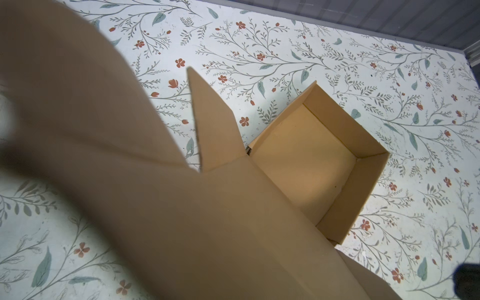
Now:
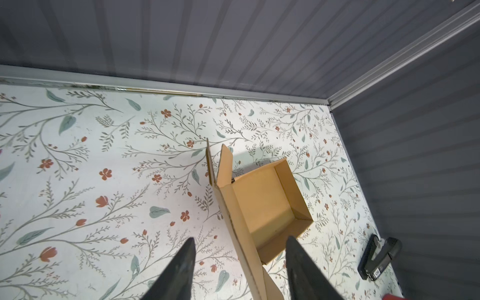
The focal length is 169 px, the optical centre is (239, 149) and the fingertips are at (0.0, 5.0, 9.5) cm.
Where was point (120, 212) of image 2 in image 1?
[186, 96]
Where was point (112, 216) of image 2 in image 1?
[179, 98]
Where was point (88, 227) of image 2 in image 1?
[159, 100]
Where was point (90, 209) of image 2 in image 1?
[163, 86]
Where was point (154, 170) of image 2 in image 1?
[221, 71]
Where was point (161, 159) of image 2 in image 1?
[229, 63]
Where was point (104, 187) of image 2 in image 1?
[177, 72]
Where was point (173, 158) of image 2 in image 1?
[241, 66]
